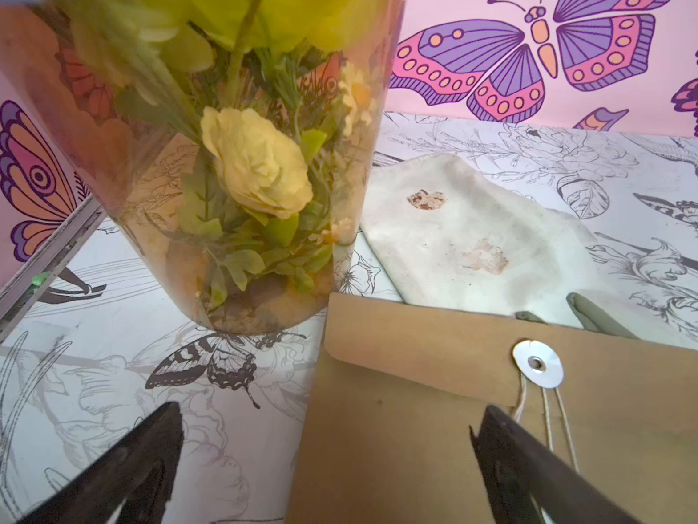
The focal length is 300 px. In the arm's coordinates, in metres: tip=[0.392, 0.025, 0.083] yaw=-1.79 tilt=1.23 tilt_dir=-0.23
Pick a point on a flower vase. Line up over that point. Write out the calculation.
Flower vase: at (240, 249)
Where the gripper would land: (327, 464)
Error right in the picture ≈ -0.041 m
Error up in the picture ≈ 0.063 m
Picture right, in the arm's axes = (cos(yaw), sin(yaw)) = (cos(-1.79), sin(-1.79)) = (-0.217, -0.976)
Picture up, in the arm's axes = (-sin(yaw), cos(yaw)) = (0.976, -0.217)
Move = error right * picture right + error up * picture up = -0.041 * (-0.217, -0.976) + 0.063 * (0.976, -0.217) = (0.070, 0.026) m
Goal = tip + move = (0.392, 0.025) + (0.070, 0.026) = (0.462, 0.051) m
Length of the move = sqrt(0.070^2 + 0.026^2) = 0.075 m
Lined up to begin with (within 0.02 m)? 0.075 >= 0.02, so no
